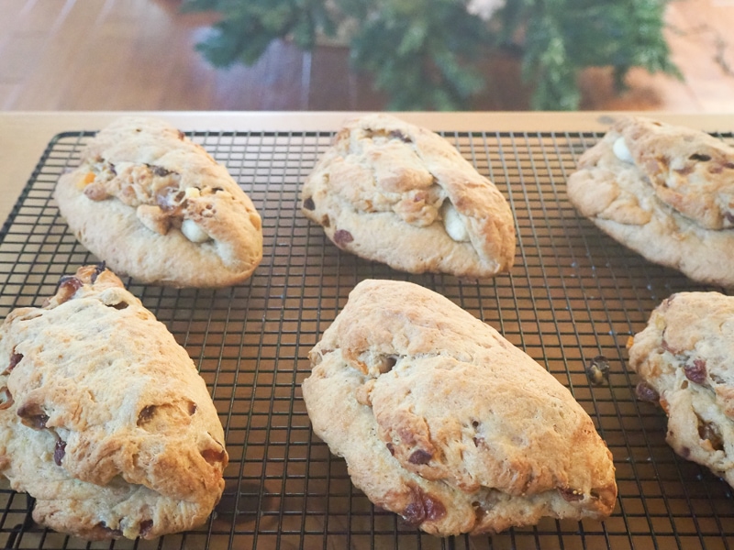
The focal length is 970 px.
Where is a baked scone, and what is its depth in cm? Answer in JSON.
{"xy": [450, 417], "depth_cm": 37.0}
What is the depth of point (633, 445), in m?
0.417
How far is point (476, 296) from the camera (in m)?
0.479
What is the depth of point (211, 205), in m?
0.461
